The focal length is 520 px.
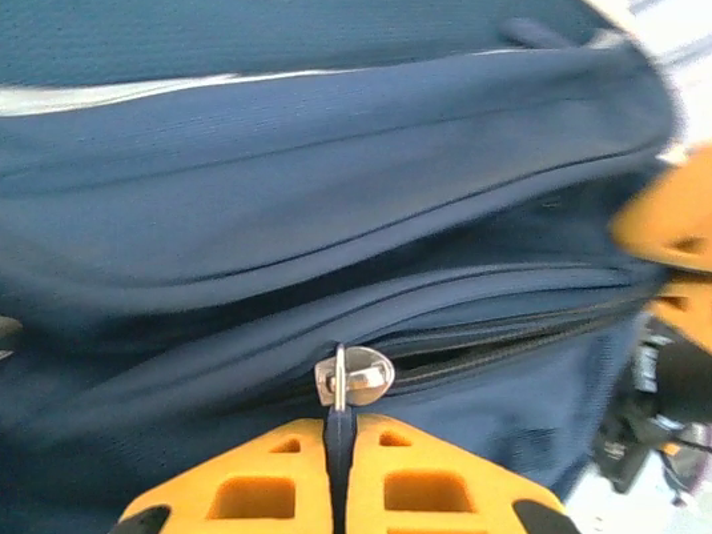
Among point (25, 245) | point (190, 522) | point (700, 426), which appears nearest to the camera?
point (190, 522)

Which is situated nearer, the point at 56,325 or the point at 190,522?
the point at 190,522

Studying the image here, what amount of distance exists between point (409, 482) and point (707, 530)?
1.646 feet

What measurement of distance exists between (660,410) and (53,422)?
0.421 metres

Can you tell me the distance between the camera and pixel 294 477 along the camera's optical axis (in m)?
0.071

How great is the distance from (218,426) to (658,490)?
42.1cm

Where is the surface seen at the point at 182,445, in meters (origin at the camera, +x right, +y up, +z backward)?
(-0.036, -0.037, -0.107)

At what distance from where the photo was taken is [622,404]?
15.38 inches

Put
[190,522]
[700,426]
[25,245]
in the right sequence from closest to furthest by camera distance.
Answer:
[190,522], [25,245], [700,426]

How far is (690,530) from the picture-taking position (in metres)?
0.429

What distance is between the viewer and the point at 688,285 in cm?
12.5

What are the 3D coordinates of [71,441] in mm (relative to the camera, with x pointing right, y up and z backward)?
(-59, -36, -105)

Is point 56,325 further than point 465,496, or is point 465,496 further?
point 56,325

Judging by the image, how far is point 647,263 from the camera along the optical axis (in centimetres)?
12.9

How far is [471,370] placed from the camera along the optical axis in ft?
0.382

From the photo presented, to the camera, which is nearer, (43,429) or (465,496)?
(465,496)

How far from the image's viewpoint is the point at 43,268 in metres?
0.102

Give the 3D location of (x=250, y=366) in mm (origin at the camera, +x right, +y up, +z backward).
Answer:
(-21, -20, -105)

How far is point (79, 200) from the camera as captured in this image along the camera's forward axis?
11.0 centimetres

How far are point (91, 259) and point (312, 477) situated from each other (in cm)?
6.8

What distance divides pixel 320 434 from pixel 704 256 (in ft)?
0.302

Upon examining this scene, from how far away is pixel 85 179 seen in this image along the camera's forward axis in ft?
0.367
